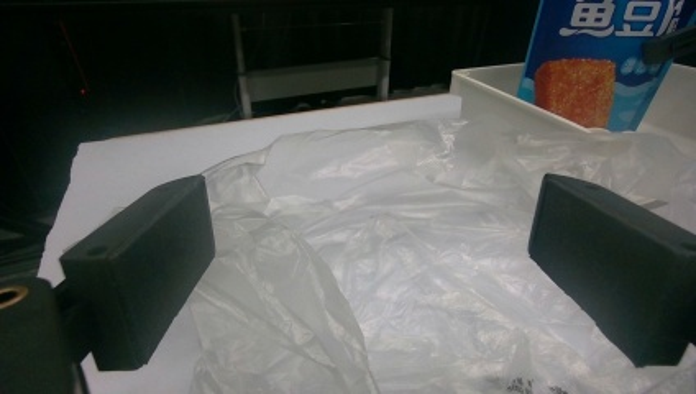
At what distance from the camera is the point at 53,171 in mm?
1278

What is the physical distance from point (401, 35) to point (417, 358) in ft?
7.161

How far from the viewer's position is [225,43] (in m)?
1.700

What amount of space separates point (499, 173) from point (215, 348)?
0.247 m

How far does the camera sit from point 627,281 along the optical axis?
71 millimetres

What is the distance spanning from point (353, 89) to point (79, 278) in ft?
6.775

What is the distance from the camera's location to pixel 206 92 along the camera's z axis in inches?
70.38

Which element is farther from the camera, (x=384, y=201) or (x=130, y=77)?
(x=130, y=77)

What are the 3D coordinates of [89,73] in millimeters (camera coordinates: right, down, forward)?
(-1173, -563, 1609)

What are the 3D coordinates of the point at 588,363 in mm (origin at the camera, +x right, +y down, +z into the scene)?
(133, 92, 193)

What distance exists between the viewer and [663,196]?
9.44 inches

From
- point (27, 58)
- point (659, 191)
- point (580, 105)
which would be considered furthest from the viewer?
point (27, 58)

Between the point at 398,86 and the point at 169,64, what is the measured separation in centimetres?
130.4

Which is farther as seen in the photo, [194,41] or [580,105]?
[194,41]

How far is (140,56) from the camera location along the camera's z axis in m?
1.633

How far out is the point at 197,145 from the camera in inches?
16.26

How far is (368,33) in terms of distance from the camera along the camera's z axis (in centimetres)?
205.6

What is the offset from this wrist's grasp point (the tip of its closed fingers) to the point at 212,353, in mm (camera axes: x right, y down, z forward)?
(-79, 74, 68)

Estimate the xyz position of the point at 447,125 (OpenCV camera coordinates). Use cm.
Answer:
(7.7, -5.4, 27.2)

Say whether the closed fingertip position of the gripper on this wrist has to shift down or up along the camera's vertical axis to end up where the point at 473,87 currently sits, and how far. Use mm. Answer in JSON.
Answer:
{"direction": "up", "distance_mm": 120}

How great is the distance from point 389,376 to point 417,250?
0.338 ft

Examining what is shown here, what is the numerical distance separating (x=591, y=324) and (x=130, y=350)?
0.809ft

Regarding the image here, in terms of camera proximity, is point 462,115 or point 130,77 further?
point 130,77

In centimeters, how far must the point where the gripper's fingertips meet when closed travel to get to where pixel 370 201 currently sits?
19.1

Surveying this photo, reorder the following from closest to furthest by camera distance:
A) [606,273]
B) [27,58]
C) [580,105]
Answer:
[606,273]
[580,105]
[27,58]

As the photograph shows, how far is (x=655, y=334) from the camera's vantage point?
6.7 centimetres

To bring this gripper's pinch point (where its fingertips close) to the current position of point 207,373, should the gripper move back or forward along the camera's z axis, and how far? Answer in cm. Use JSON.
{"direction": "forward", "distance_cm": 6.5}
